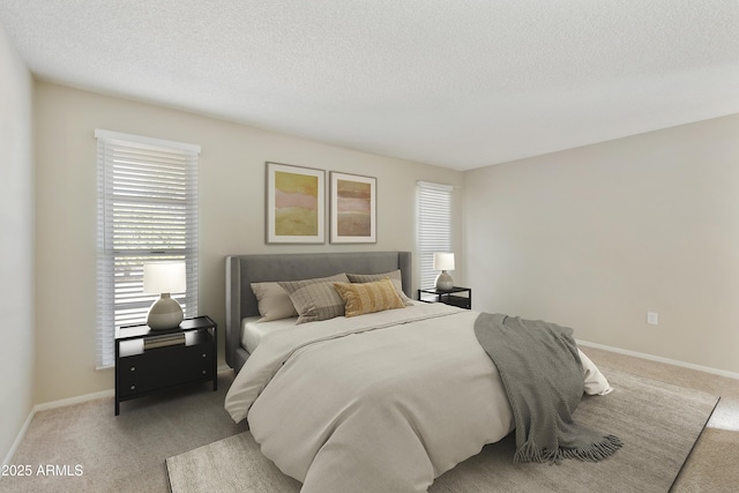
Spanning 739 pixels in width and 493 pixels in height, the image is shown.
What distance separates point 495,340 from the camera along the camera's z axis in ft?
7.82

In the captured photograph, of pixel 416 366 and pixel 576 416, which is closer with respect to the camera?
pixel 416 366

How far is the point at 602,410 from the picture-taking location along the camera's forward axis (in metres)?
2.55

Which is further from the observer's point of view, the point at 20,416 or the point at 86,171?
the point at 86,171

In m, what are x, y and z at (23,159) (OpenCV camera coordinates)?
(-2.31, -0.58, 2.28)

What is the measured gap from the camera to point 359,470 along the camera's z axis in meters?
1.46

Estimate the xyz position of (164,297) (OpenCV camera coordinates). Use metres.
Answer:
(-1.68, 0.42, 2.80)

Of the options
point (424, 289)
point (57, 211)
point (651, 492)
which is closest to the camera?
point (651, 492)

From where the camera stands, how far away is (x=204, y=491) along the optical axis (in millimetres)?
1732

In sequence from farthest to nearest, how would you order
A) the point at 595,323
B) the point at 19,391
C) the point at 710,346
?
1. the point at 595,323
2. the point at 710,346
3. the point at 19,391

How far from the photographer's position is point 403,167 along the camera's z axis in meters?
4.86

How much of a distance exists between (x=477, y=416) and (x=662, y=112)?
129 inches

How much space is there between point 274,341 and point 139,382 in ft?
3.68

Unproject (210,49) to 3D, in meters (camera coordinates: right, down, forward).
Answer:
(-0.98, -1.22, 2.12)

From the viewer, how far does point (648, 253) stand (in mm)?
3742

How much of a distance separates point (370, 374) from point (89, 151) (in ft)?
9.28

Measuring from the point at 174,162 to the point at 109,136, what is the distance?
493 mm

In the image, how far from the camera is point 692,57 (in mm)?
2201

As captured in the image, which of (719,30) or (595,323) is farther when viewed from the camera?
(595,323)

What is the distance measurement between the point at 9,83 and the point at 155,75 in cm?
78

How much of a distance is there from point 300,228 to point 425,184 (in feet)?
6.95

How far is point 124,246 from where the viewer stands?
9.37 feet

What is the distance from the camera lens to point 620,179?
3.94 metres
